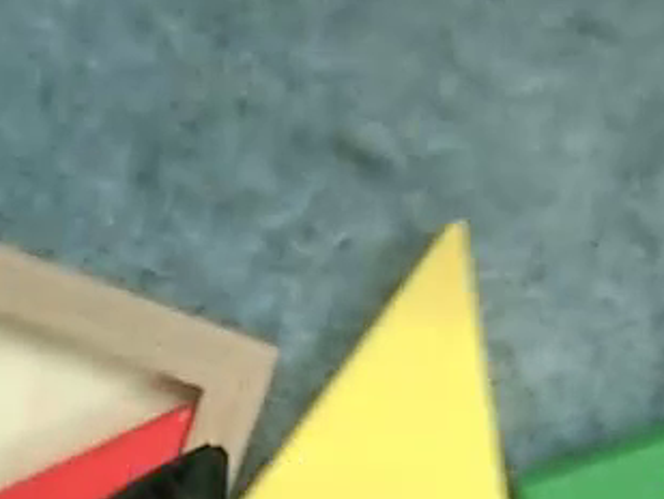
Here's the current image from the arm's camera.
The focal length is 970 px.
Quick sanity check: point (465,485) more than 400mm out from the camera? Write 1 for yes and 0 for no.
0
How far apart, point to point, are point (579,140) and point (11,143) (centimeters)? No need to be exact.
Around 10cm.
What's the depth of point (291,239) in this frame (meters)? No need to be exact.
0.17m from the camera.
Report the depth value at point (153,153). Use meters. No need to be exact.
Point (153,153) sits about 0.17m away.
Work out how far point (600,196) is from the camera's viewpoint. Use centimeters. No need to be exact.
About 18cm.
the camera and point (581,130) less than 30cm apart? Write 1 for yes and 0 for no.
1
